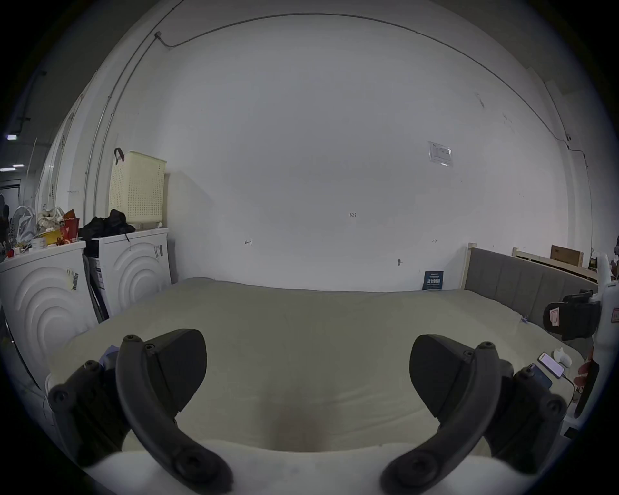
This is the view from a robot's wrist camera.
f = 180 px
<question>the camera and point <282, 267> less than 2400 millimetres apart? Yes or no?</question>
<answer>Yes</answer>
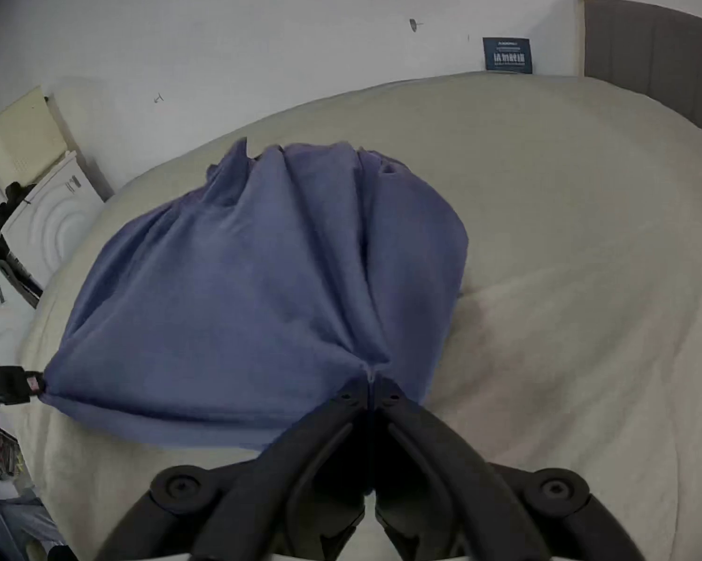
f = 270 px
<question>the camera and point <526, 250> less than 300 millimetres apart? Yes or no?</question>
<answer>Yes</answer>
